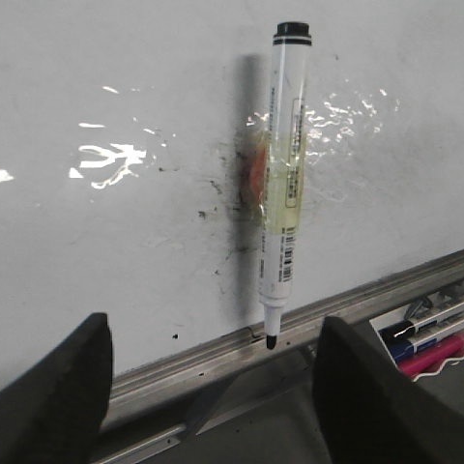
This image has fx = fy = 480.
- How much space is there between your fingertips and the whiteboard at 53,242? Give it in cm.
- 9.5 centimeters
